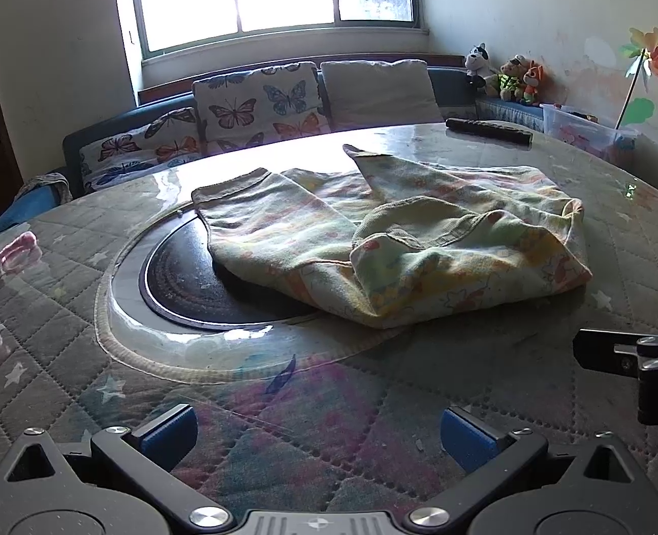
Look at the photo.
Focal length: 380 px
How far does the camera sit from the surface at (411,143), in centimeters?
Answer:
58.0
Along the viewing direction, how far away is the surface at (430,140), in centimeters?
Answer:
59.0
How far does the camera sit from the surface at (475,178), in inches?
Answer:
16.3
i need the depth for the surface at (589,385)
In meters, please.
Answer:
0.168
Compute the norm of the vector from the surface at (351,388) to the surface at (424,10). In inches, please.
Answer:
127.2
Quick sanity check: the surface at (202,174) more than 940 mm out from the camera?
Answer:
no
